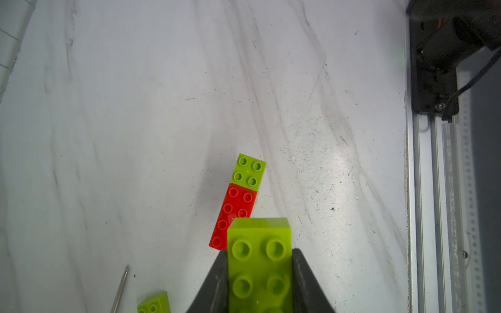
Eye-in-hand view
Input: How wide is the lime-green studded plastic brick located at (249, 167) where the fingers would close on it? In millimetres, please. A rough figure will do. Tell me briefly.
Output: Maybe 32 millimetres.
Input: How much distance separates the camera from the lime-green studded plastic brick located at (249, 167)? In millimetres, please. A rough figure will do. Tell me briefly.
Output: About 194 millimetres.
